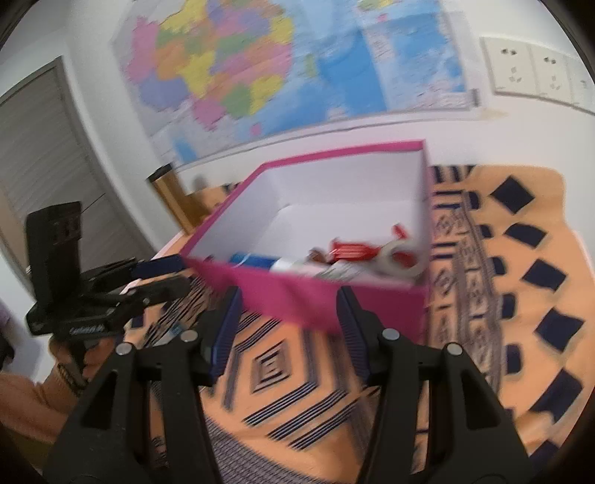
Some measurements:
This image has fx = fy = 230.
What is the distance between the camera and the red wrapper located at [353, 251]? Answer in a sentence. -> That's 11.0 inches.
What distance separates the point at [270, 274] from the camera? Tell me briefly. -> Roughly 7.3 inches.
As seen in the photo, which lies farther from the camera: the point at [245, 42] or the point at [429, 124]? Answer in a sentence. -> I'd go with the point at [245, 42].
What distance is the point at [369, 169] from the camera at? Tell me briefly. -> Looks like 12.9 inches.
